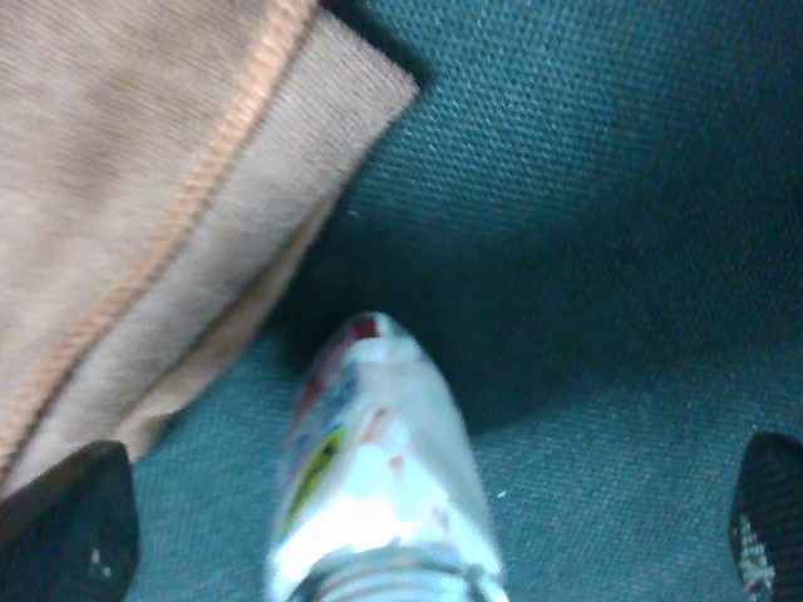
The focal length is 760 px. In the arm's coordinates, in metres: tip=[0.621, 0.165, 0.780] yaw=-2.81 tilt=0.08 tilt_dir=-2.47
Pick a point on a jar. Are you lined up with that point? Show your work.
Jar: at (378, 477)
Spot straight below the gripper: (429, 491)
Gap right in the picture ≈ -0.009 m
Gap up in the picture ≈ 0.007 m
Picture right, in the arm's axes = (cos(yaw), sin(yaw)) = (cos(-2.81), sin(-2.81)) = (-0.946, -0.326)
Picture up, in the arm's axes = (-sin(yaw), cos(yaw)) = (0.326, -0.946)
Move = gap right × picture right + gap up × picture up = -0.009 × (-0.946, -0.326) + 0.007 × (0.326, -0.946) = (0.011, -0.004) m
Goal = tip + move = (0.621, 0.165) + (0.011, -0.004) = (0.632, 0.161) m
Distance to move = √(0.011² + (-0.004)²) = 0.012 m
Lined up (within 0.02 m)? 0.012 < 0.02, so yes
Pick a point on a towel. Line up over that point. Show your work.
Towel: at (127, 188)
Spot straight below the gripper: (429, 491)
Gap right in the picture ≈ -0.049 m
Gap up in the picture ≈ 0.044 m
Picture right, in the arm's axes = (cos(yaw), sin(yaw)) = (cos(-2.81), sin(-2.81)) = (-0.946, -0.326)
Picture up, in the arm's axes = (-sin(yaw), cos(yaw)) = (0.326, -0.946)
Move = gap right × picture right + gap up × picture up = -0.049 × (-0.946, -0.326) + 0.044 × (0.326, -0.946) = (0.061, -0.026) m
Goal = tip + move = (0.621, 0.165) + (0.061, -0.026) = (0.682, 0.139) m
Distance to move = √(0.061² + (-0.026)²) = 0.066 m
Already lined up (within 0.02 m)? 0.066 ≥ 0.02, so no
